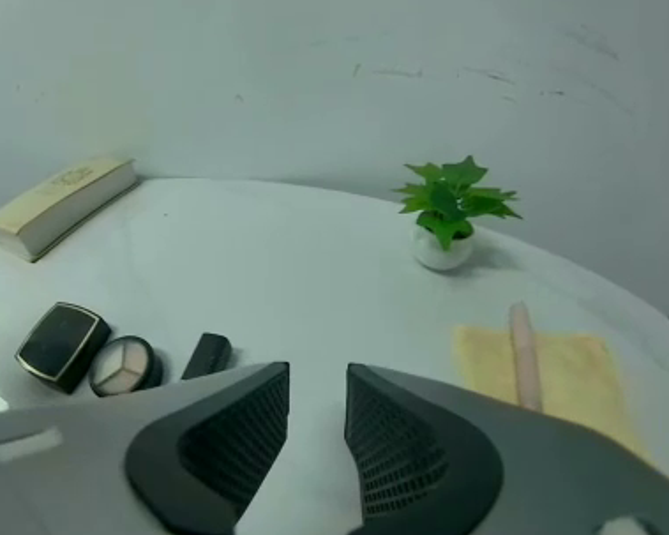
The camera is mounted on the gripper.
i need the depth for the point located at x=203, y=357
As far as I can tell, the point located at x=203, y=357 is 158 mm from the camera.
What's the distance to the round compact located at x=124, y=364 from the camera position?
The camera sees the round compact located at x=124, y=364 at a depth of 149 mm.
If I'm looking through this camera, how far away is the point at x=519, y=133?
The picture puts the point at x=519, y=133 at a depth of 317 mm.
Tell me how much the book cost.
I can't tell the book's price from the photo.
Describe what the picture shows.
A gripper with two dark jaws is held over a white table with a thick book, a small potted plant, some cosmetics, and a pink stick on a yellow cloth.
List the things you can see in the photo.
Book, potted plant, compacts, black stick, yellow cloth, pink stick, gripper
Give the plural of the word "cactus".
Cacti or cactuses
